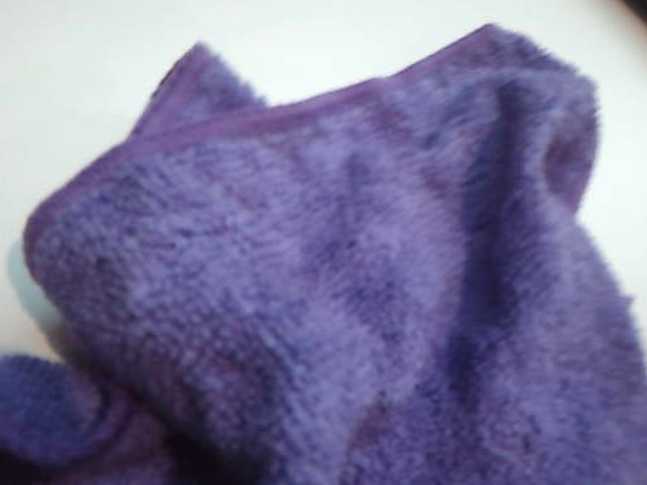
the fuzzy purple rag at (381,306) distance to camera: 4.8 inches
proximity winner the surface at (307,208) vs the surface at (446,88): The surface at (307,208)
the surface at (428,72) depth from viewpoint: 6.4 inches
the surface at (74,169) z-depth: 5.5 inches
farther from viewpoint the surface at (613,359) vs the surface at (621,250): The surface at (621,250)
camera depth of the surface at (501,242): 5.4 inches
